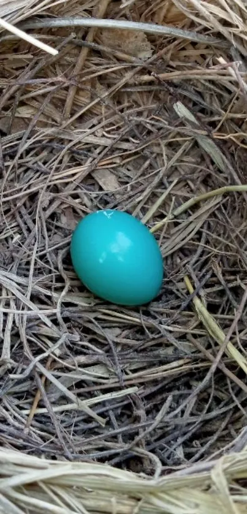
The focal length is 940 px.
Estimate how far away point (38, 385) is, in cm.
24.7
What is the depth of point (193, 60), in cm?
26.6
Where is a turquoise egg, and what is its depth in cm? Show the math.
Pixel: (117, 257)
Opposite edges: (83, 218), (152, 298)
Size in the image = sqrt((152 - 83)**2 + (298 - 218)**2) = 106 px
Real size ~ 2.9 cm
Depth = focal length * real size / size in the image = 940 * 2.9 / 106 = 25.7 cm
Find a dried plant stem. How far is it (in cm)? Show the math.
Pixel: (124, 27)
Opposite edges: (21, 25), (223, 42)
Size in the image = sqrt((223 - 21)**2 + (42 - 25)**2) = 203 px
Real size ~ 5.5 cm
Depth = focal length * real size / size in the image = 940 * 5.5 / 203 = 25.5 cm
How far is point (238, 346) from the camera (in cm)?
25.4
